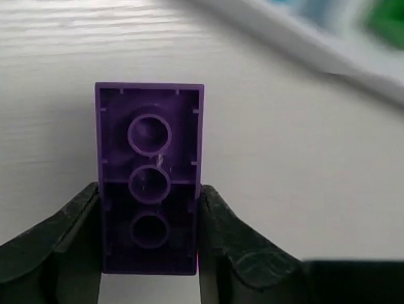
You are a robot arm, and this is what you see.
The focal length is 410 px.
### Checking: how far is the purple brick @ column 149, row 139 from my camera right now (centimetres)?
12.7 cm

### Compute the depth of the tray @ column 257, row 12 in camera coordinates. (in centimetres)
17.1 cm

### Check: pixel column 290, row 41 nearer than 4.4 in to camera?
no

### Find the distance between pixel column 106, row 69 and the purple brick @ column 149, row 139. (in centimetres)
8.1 cm

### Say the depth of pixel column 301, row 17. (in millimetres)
208 mm

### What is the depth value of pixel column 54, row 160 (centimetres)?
19.6 cm

